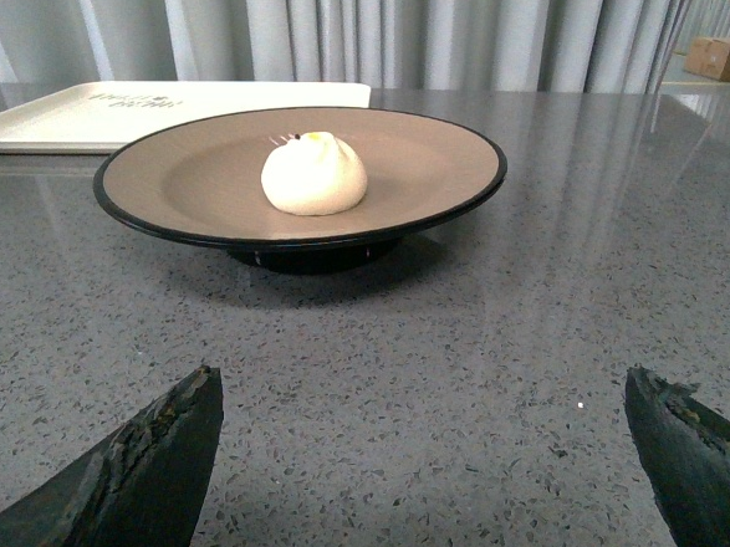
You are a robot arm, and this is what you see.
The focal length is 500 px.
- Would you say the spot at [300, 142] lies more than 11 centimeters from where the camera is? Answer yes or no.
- Yes.
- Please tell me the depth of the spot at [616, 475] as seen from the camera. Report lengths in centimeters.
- The camera sees the spot at [616, 475] at a depth of 15.6 centimeters.
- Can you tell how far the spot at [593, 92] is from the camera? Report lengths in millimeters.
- The spot at [593, 92] lies at roughly 685 millimeters from the camera.
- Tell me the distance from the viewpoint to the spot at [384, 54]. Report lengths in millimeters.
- Looking through the camera, the spot at [384, 54] is about 671 millimeters away.
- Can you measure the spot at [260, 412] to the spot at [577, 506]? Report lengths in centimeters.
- The 3D distance between the spot at [260, 412] and the spot at [577, 506] comes to 11.0 centimeters.
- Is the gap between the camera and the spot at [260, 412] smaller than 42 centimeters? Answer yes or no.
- Yes.
